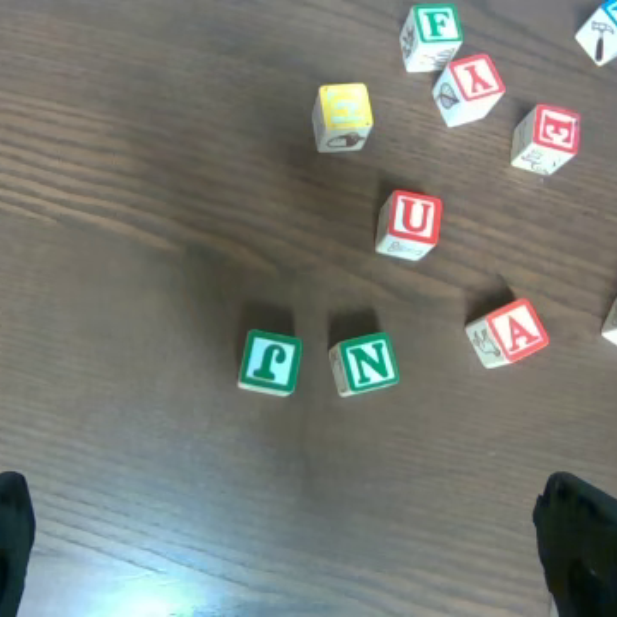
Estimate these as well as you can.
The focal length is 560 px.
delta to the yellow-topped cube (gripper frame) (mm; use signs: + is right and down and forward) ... [38, -27, 288]
